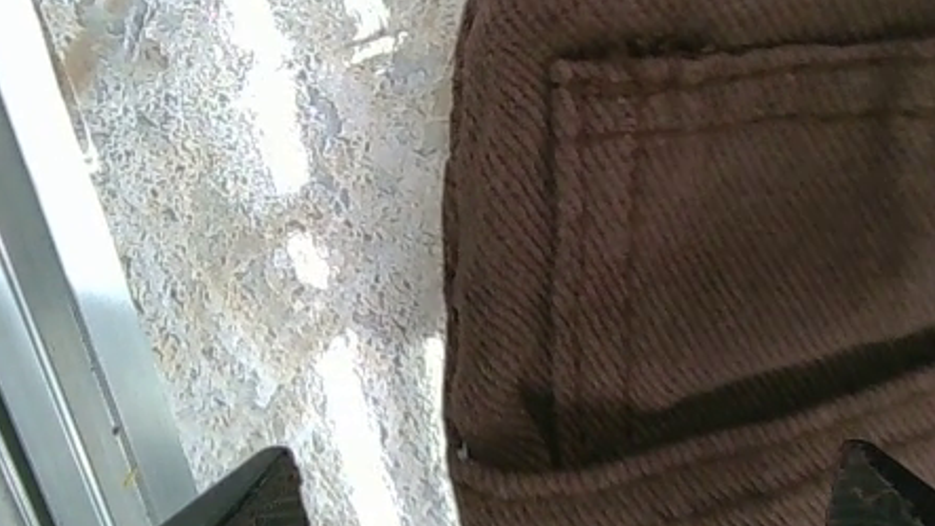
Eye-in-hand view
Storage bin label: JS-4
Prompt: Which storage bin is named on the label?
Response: JS-4

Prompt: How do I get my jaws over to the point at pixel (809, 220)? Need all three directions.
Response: Right: 1.3 in / up: 0.8 in / forward: 1.1 in

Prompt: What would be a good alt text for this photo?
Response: A piece of brown fabric with stitched seams lies on a shiny, speckled surface beside a metal strip.

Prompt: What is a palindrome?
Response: A palindrome is a word or phrase that reads the same forwards and backwards, such as "level".

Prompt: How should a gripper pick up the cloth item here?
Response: Pinch a fold gently and lift slowly.

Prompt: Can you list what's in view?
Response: Brown stitched fabric, speckled shiny surface, metal strip, dark gripper tips

